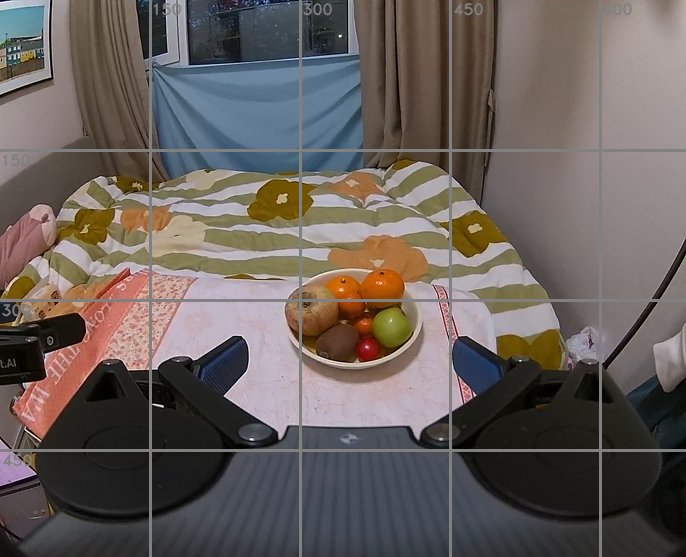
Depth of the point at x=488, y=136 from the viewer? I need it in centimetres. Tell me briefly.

Approximately 134.8 centimeters.

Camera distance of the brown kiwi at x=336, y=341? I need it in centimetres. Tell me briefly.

The depth is 40.4 centimeters.

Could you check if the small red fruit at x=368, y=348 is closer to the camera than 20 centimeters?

nope

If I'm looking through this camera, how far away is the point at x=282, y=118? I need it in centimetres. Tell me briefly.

I'd estimate 150.9 centimeters.

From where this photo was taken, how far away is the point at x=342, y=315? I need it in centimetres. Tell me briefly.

44.4 centimeters, roughly.

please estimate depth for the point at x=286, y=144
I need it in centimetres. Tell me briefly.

Estimated at 158.8 centimeters.

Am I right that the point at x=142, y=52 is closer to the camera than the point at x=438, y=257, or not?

nope

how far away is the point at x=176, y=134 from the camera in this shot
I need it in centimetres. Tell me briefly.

About 149.9 centimeters from the camera.

